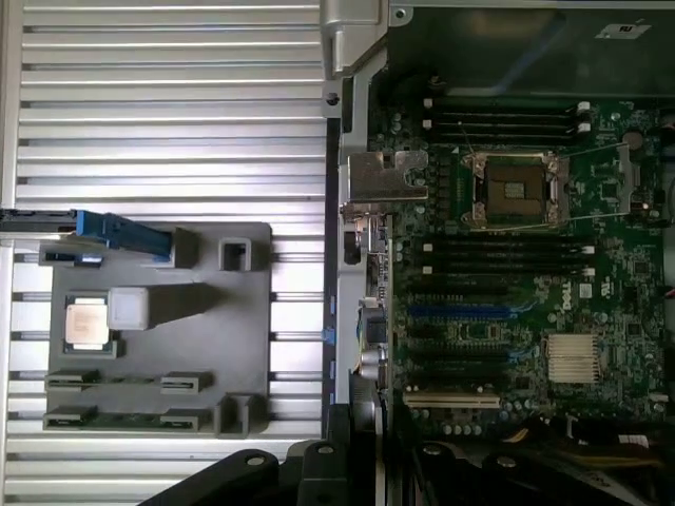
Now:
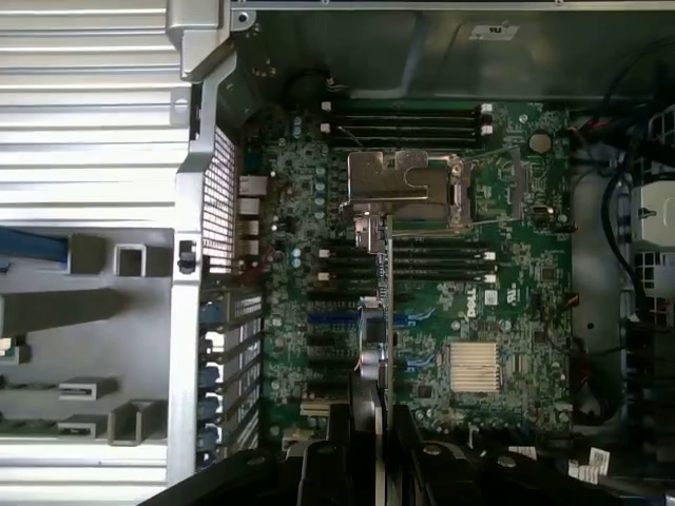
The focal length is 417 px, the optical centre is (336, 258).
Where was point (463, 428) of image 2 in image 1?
[561, 418]
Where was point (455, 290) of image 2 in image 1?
[550, 283]
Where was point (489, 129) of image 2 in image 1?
[587, 126]
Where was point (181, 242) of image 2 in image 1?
[346, 234]
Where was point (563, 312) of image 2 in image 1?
[656, 305]
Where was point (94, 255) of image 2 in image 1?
[190, 250]
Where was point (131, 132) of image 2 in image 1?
[222, 127]
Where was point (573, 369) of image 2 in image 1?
[667, 360]
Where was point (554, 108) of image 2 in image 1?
[644, 106]
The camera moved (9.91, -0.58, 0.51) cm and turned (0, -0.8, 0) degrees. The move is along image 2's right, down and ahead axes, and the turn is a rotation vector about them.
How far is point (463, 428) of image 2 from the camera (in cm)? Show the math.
Same point in image 1: (561, 418)
Lens distortion: small
Corrected for the turn = (561, 418) rotated by (0, 0.8, 0) degrees = (569, 419)
Shift in x = 569 − 463 = 106 px
Pixels from centre = 569 − 336 = 233 px
Depth = (focal length × move right − pixels from centre × move ahead) / shift = (417 × 9.91 − 233 × 0.51) / 106 = (4132.47 − 118.83) / 106 = 4013.64 / 106 = 37.9 cm
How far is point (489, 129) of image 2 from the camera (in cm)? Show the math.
Same point in image 1: (587, 126)
Lens distortion: small
Corrected for the turn = (587, 126) rotated by (0, 0.8, 0) degrees = (595, 125)
Shift in x = 595 − 489 = 106 px
Pixels from centre = 595 − 336 = 259 px
Depth = (focal length × move right − pixels from centre × move ahead) / shift = (417 × 9.91 − 259 × 0.51) / 106 = (4132.47 − 132.09) / 106 = 4000.38 / 106 = 37.7 cm
